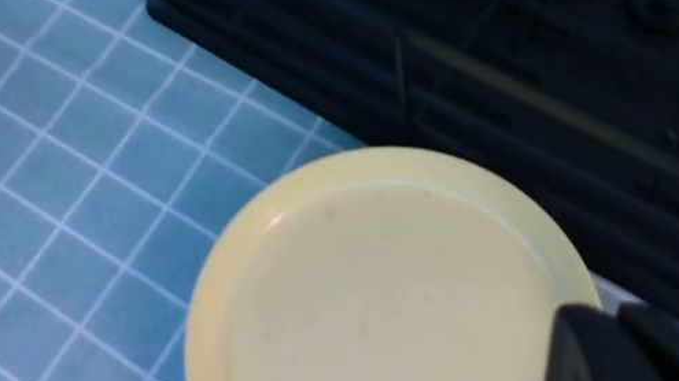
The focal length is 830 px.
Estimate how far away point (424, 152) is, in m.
0.415
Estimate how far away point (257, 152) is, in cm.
47.5
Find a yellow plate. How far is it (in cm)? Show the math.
Location: (377, 299)
Edge pixels: (192, 300), (597, 300)
Apparent span = 597 - 192 = 405 px
Actual span ≈ 18.7 cm
Depth = focal length × actual span / apparent span = 830 × 18.7 / 405 = 38.3 cm
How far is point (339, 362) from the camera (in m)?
0.397
